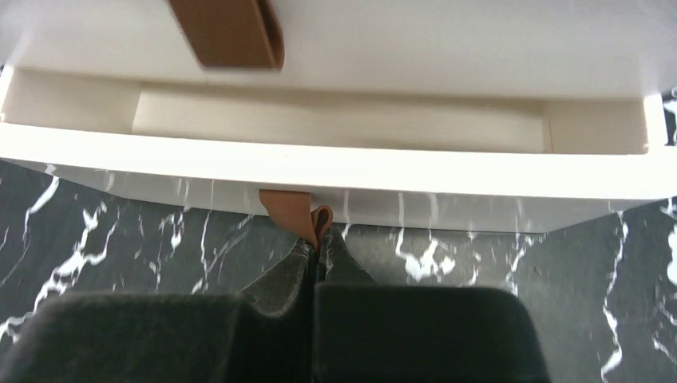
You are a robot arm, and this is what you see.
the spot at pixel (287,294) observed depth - 7.7 centimeters
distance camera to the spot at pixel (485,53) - 9.9 centimeters
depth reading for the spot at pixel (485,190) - 9.9 centimeters
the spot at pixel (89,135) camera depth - 11.3 centimeters
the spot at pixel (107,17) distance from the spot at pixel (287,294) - 9.7 centimeters
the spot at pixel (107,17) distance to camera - 10.1 centimeters
